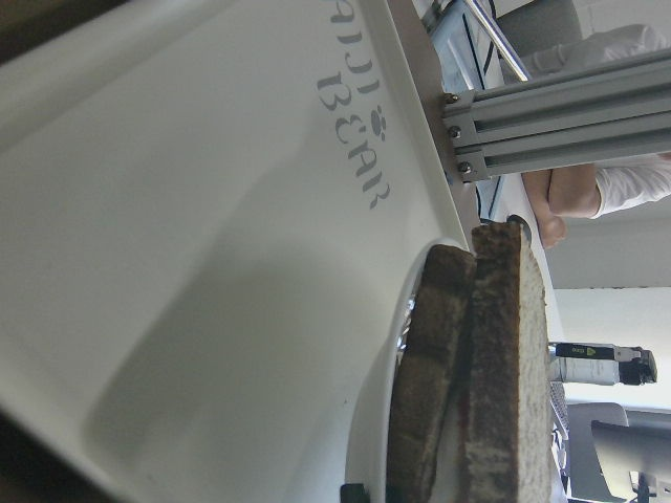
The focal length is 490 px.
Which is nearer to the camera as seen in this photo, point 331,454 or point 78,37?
point 78,37

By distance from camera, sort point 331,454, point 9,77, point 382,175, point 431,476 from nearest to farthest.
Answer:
point 9,77 < point 431,476 < point 331,454 < point 382,175

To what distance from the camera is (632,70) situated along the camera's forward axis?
312mm

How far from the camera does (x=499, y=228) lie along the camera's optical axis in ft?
0.537

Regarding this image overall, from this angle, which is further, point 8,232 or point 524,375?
point 524,375

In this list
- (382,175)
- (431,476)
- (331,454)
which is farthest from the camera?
(382,175)

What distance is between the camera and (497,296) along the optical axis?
0.149 meters

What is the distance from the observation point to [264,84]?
20.1 centimetres

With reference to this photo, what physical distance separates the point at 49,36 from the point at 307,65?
0.122m

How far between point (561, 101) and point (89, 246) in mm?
321

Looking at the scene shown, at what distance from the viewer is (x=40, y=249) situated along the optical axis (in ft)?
0.395

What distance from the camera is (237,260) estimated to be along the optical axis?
18.1 cm

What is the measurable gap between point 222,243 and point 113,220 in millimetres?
43

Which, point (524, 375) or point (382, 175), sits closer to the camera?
point (524, 375)

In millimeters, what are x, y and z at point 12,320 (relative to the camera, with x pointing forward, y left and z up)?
(113, 75, -15)

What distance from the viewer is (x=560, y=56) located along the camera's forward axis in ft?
4.133

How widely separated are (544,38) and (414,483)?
4.767ft

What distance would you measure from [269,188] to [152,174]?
2.24 inches

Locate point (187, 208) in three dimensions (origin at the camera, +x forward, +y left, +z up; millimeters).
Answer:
(162, 49, 15)

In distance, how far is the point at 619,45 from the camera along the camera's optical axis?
115.7 cm

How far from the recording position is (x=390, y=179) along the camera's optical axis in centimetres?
29.5

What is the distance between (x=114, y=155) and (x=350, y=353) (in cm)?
14.8

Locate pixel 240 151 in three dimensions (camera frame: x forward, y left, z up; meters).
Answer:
(0.186, 0.036, 0.039)
